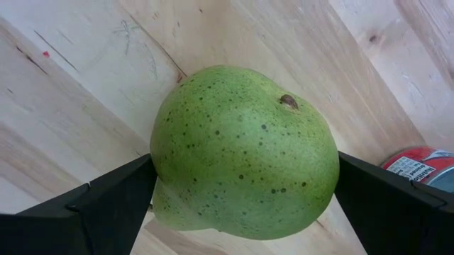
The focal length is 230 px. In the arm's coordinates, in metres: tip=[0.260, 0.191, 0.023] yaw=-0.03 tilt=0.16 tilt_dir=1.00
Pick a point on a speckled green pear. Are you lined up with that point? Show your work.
Speckled green pear: at (245, 152)
Spot straight below the gripper: (247, 164)
Error right in the picture ≈ -0.007 m
Error up in the picture ≈ 0.017 m
Picture right, in the arm's axes = (cos(yaw), sin(yaw)) = (cos(-0.03), sin(-0.03)) = (1.000, -0.030)
Picture up, in the arm's axes = (-sin(yaw), cos(yaw)) = (0.030, 1.000)
Move = error right · picture right + error up · picture up = -0.007 · (1.000, -0.030) + 0.017 · (0.030, 1.000) = (-0.006, 0.017) m
Goal = tip + move = (0.260, 0.191) + (-0.006, 0.017) = (0.254, 0.208) m
Length of the move = √((-0.006)² + 0.017²) = 0.018 m
Lined up (within 0.02 m)? 0.018 < 0.02, so yes
